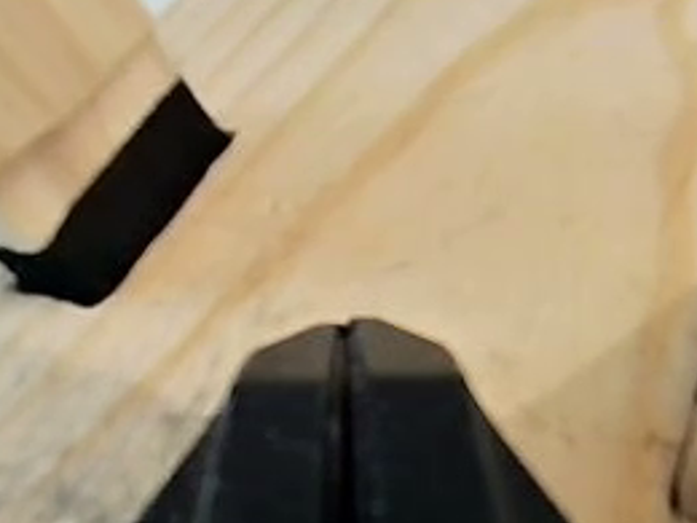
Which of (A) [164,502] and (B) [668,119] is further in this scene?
(B) [668,119]

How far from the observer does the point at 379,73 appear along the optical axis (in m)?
0.14

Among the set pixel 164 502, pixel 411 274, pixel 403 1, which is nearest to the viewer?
pixel 164 502

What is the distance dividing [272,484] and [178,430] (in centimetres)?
4.2

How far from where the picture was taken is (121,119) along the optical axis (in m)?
0.12

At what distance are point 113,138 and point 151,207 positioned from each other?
1.3 cm

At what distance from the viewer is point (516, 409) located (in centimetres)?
10.1

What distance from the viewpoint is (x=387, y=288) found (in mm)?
115

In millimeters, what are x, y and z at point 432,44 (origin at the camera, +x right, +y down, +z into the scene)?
(15, -38, 148)

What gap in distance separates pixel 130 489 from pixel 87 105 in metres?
0.05

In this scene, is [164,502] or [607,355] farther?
[607,355]

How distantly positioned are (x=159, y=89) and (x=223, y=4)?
1.90 inches

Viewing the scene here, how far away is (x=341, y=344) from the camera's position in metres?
0.09

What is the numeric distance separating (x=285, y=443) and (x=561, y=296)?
0.179 feet

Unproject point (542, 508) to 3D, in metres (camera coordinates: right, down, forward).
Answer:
(0.016, 0.020, 0.067)

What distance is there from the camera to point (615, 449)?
0.318 feet

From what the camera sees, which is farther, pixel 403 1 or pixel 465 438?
pixel 403 1

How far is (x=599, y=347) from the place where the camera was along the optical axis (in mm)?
106

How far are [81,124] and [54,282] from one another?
2.4cm

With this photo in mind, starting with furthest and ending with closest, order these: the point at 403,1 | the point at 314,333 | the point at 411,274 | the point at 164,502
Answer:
1. the point at 403,1
2. the point at 411,274
3. the point at 314,333
4. the point at 164,502

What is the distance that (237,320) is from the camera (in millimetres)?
115

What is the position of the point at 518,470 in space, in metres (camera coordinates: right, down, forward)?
(0.015, 0.018, 0.070)

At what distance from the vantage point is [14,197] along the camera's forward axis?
0.350 ft
